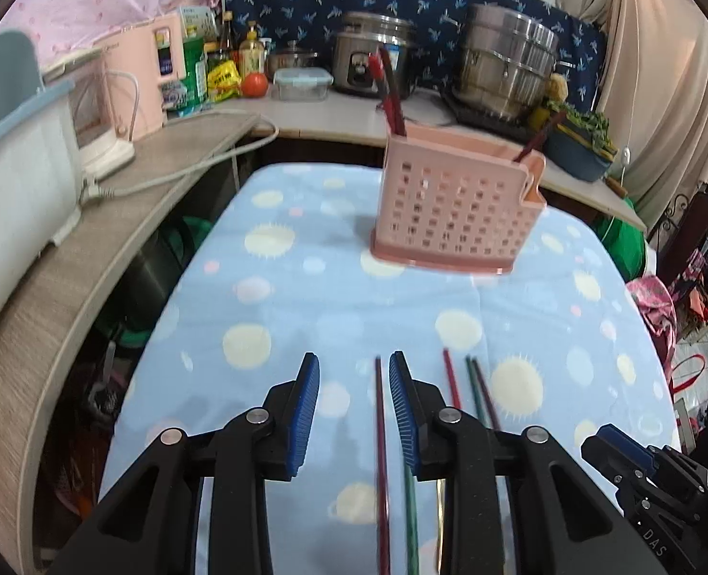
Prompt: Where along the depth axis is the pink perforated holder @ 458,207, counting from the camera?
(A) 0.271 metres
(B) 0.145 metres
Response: (A) 0.271 metres

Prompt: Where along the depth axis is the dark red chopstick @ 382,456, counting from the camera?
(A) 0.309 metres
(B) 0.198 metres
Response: (B) 0.198 metres

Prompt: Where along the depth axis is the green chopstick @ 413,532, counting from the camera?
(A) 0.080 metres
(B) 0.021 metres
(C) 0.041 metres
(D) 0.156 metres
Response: (D) 0.156 metres

